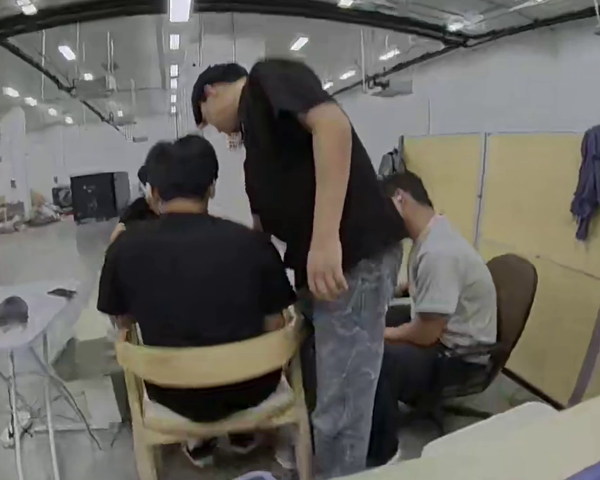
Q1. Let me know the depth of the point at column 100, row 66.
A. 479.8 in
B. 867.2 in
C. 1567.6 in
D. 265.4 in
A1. D

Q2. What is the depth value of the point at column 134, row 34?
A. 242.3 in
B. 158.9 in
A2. A

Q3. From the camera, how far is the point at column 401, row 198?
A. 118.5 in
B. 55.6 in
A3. B

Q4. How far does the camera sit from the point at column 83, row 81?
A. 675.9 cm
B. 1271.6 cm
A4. A

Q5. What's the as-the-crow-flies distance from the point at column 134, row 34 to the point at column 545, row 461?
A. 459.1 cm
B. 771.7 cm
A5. B

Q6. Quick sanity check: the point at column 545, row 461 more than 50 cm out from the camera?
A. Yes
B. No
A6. A

